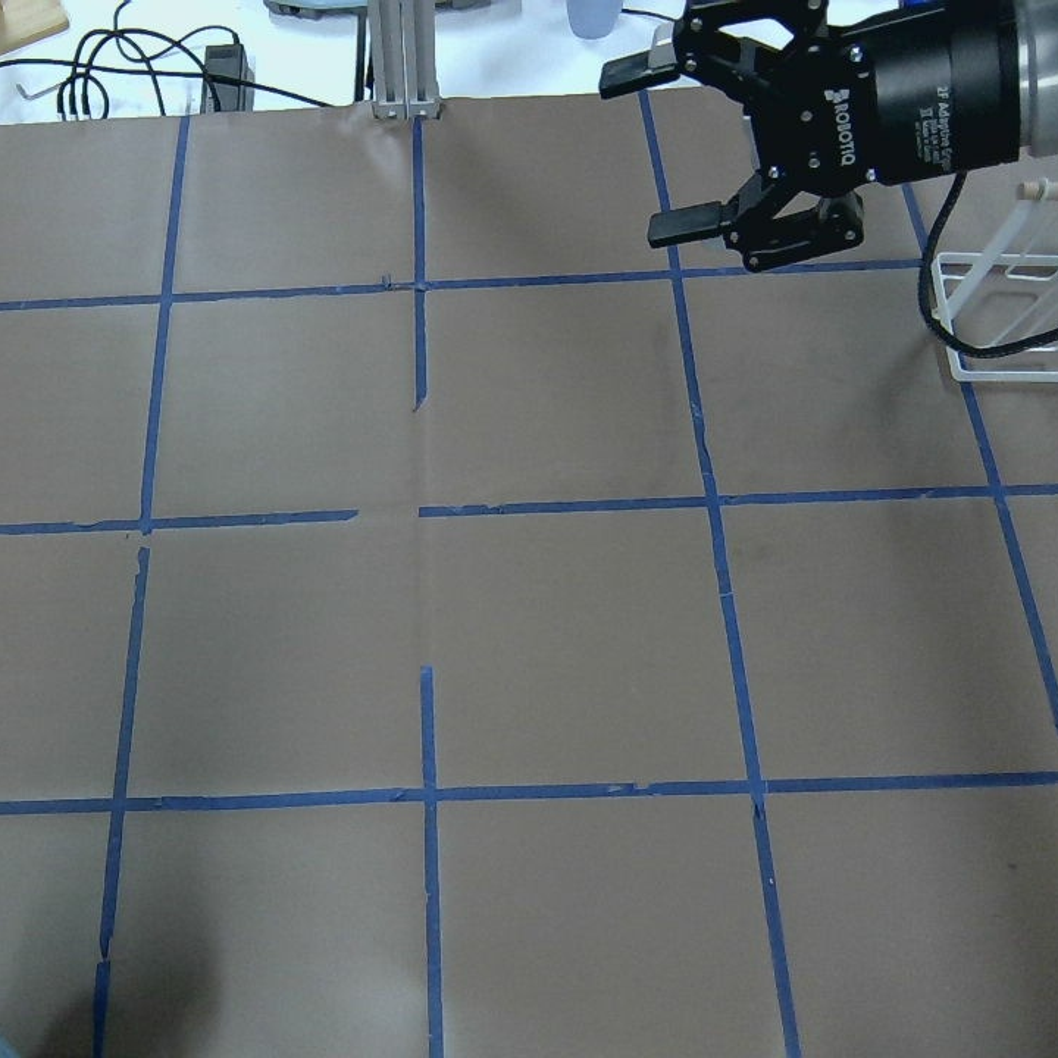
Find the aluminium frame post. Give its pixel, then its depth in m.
(403, 33), 0.971 m
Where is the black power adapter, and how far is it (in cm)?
(228, 83), 118.1 cm
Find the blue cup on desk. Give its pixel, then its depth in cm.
(588, 18), 118.8 cm
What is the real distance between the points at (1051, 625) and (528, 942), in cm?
48.5
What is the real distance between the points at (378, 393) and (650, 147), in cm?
38.9
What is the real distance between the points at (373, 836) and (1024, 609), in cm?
55.0
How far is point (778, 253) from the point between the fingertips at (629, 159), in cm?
9.1
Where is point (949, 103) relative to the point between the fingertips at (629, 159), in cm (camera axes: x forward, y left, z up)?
-9.6, -11.2, -1.1
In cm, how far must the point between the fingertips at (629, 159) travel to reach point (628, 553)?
40.5
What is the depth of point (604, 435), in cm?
90.3
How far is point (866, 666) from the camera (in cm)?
80.7
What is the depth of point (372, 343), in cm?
95.6
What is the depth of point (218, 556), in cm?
87.5
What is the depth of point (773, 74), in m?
0.459
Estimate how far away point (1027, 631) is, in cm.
81.5
